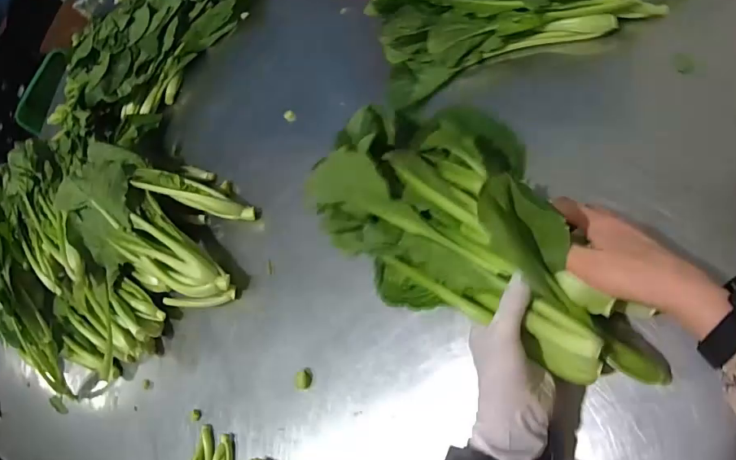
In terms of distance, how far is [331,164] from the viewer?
455mm

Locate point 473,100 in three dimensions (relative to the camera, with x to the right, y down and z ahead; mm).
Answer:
(115, -149, 550)

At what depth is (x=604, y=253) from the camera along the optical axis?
0.306 meters

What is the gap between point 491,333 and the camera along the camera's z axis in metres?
0.349

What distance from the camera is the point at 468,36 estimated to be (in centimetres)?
52.2

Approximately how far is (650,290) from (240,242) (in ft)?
1.665

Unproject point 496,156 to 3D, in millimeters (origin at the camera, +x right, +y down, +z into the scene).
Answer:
(125, -74, 480)

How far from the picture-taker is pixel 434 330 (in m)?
0.478

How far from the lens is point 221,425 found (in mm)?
567

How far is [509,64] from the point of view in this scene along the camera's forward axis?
0.547 meters

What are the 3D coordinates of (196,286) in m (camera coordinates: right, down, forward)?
(-0.216, 0.064, 0.590)

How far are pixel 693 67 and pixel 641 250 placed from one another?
0.926 feet

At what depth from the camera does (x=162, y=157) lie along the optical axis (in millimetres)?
740

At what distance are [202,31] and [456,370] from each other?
727 mm

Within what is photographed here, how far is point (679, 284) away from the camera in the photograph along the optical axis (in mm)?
273
